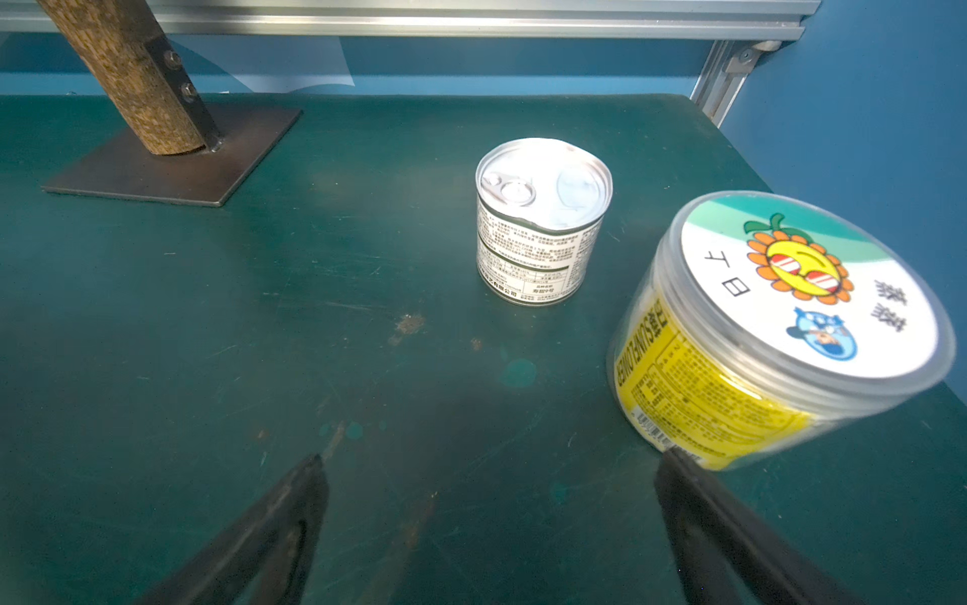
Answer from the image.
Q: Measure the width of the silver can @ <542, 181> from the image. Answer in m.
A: 0.067 m or so.
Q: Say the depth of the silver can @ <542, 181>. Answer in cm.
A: Roughly 19.8 cm from the viewpoint.
